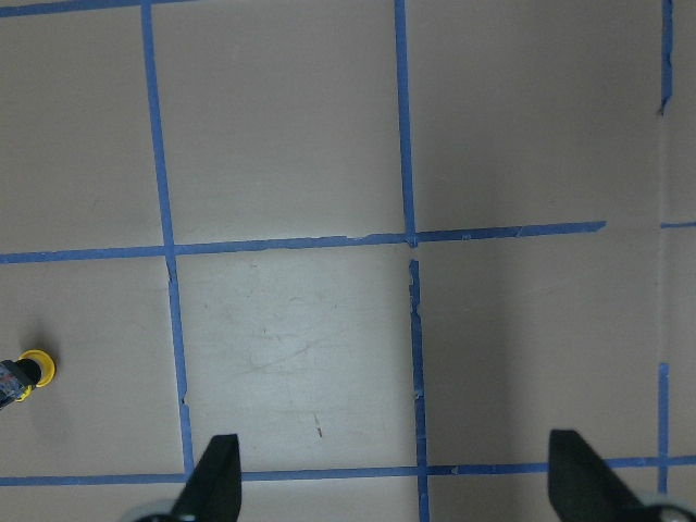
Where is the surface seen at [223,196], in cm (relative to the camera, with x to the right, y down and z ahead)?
(-12.7, -6.3, 49.6)

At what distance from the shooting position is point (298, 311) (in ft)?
1.655

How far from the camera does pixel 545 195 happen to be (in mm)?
483

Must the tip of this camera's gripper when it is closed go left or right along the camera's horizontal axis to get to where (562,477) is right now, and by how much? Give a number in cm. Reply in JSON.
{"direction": "right", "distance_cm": 4.5}

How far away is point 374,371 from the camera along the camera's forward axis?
0.507m

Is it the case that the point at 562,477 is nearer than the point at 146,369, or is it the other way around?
the point at 562,477

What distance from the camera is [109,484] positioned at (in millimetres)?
532

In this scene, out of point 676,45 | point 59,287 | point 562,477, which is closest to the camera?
point 562,477

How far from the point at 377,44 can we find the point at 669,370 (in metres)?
0.426

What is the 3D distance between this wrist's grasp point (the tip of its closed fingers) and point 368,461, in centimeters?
38.6

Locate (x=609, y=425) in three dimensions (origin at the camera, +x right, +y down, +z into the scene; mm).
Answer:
(257, 166, 502)

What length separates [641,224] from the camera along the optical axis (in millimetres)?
481

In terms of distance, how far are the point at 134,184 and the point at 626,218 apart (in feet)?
1.576

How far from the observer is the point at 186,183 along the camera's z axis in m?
0.496

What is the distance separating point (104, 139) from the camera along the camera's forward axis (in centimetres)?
49.5

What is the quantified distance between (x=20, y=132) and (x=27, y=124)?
0.036ft

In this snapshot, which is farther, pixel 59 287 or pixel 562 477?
pixel 59 287

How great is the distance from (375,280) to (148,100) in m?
0.283

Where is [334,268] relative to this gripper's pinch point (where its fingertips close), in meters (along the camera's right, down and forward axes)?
(-0.030, -0.051, 0.338)

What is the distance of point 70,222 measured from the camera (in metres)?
0.505

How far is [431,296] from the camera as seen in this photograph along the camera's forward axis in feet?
1.631

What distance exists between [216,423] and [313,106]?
33.5 centimetres

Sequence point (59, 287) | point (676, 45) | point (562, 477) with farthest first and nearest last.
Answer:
point (59, 287)
point (676, 45)
point (562, 477)

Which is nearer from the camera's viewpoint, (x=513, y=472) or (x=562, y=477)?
(x=562, y=477)

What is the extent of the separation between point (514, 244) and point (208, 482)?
0.422m

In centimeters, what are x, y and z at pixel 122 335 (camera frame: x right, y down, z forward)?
(-23.6, 7.7, 51.5)

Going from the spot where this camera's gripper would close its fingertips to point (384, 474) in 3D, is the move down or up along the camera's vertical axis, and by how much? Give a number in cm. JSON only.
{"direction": "down", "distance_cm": 16.2}
